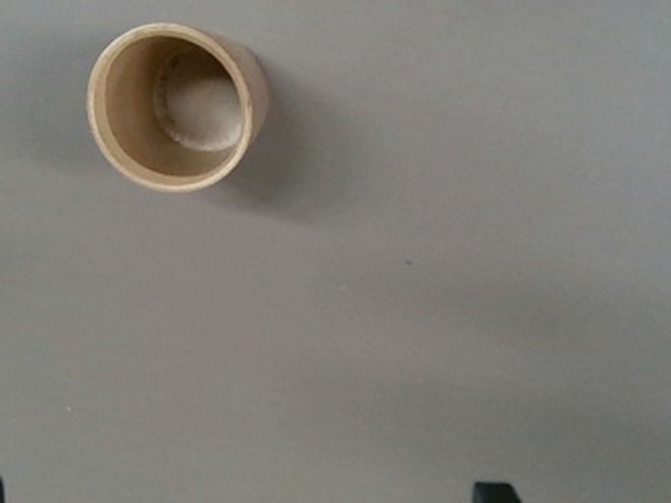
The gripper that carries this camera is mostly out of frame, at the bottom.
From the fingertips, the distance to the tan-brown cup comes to 14 inches.
